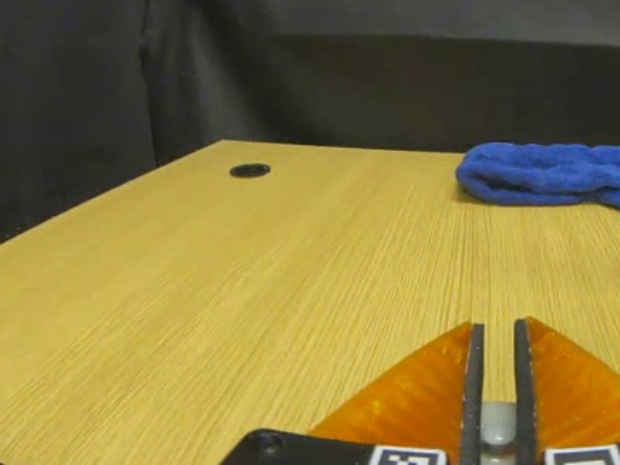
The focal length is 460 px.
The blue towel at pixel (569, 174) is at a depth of 15.3 inches.
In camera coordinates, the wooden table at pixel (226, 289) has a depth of 12.6 inches.
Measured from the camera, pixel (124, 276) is 13.3 inches away.
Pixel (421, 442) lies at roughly 3.6 inches from the camera.
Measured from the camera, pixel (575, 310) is 9.6 inches away.
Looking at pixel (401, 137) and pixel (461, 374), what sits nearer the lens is pixel (461, 374).
